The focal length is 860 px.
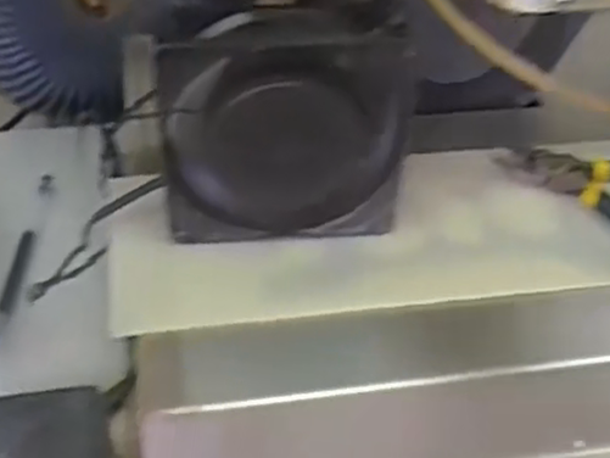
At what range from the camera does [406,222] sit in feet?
1.19

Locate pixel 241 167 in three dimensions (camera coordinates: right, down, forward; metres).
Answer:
(-0.024, -0.023, 0.320)

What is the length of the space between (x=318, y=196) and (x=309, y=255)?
2.4cm

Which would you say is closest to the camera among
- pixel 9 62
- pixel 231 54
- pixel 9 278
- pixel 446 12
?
pixel 446 12

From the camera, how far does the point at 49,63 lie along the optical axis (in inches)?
24.12

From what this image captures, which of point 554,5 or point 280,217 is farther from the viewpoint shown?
point 280,217

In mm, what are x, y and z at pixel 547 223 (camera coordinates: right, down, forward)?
(103, -2, 363)

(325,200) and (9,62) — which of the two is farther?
(9,62)

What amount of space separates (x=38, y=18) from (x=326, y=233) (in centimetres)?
33.6

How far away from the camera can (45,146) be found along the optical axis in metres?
0.52

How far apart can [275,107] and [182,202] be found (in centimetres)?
5.4

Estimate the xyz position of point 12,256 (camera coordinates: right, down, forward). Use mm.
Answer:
(-155, 15, 456)

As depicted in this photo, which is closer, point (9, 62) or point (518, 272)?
point (518, 272)

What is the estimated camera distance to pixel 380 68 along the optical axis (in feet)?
1.01

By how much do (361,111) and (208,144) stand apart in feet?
0.19

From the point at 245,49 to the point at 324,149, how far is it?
50 millimetres

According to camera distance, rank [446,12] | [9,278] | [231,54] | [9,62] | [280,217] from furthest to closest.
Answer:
[9,62]
[9,278]
[280,217]
[231,54]
[446,12]

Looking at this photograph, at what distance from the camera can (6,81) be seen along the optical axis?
24.00 inches

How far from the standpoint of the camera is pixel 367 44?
0.997 feet

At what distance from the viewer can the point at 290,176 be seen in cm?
32.9

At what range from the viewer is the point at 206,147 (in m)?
0.31

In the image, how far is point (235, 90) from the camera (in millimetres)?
303

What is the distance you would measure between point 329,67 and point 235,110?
0.04 metres
